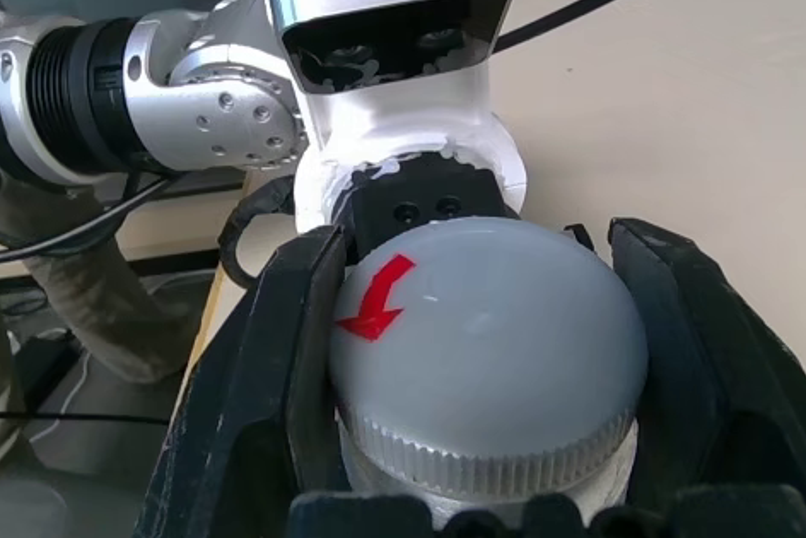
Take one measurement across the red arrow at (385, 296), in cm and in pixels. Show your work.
Actual span ≈ 1.6 cm
Opposite edges: (355, 336), (411, 262)
Apparent span = √((411 - 355)² + (336 - 262)²) = 93 px
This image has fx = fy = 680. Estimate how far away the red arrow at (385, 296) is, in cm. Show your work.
Depth = focal length × actual span / apparent span = 680 × 1.6 / 93 = 11.7 cm
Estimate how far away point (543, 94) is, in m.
0.478
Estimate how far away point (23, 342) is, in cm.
104.2
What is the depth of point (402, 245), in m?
0.121
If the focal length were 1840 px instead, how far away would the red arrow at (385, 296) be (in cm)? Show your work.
Depth = focal length × actual span / apparent span = 1840 × 1.6 / 93 = 31.7 cm
